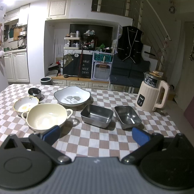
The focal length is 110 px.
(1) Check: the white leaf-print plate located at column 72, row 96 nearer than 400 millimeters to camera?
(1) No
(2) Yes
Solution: 1
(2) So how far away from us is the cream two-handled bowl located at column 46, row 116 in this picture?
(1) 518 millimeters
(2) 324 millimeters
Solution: 1
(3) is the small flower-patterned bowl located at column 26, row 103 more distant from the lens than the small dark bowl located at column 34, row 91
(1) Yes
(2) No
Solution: 2
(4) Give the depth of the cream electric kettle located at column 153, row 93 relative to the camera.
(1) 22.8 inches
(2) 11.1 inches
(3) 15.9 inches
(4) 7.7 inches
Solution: 1
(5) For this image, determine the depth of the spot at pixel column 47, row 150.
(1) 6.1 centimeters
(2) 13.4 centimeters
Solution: 1
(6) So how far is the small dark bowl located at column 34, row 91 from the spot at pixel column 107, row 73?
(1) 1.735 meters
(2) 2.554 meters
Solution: 1
